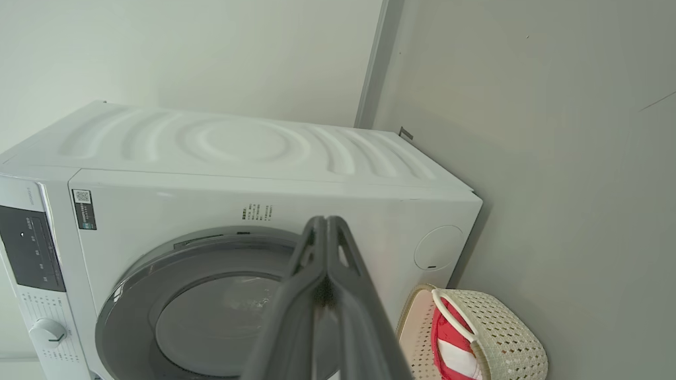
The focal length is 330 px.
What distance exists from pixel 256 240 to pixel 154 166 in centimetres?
18.5

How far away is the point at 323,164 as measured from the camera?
2.130ft

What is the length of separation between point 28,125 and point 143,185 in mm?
744

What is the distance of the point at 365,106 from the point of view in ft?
3.669

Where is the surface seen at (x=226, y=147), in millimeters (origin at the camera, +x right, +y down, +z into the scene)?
(-215, -82, 609)

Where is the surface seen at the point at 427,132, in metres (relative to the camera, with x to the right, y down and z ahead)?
(0.234, -0.155, 0.905)

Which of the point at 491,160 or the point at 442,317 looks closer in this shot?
the point at 442,317

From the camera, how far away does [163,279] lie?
1.533ft

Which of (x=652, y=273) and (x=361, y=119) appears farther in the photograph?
(x=361, y=119)

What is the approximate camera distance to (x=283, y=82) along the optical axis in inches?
39.26

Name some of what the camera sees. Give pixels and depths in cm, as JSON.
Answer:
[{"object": "white washing machine", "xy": [235, 151], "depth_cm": 60.6}, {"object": "dial", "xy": [47, 332], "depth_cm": 46.7}, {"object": "cream basket", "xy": [513, 349], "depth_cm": 48.6}]

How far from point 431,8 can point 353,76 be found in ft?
0.916

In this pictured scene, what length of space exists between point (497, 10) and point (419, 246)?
51.7 centimetres

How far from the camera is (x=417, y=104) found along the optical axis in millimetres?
971

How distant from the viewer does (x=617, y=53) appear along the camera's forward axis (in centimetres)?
47.5

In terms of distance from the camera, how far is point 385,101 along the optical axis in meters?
1.188

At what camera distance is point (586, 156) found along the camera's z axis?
19.48 inches

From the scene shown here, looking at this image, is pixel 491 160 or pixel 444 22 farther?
pixel 444 22
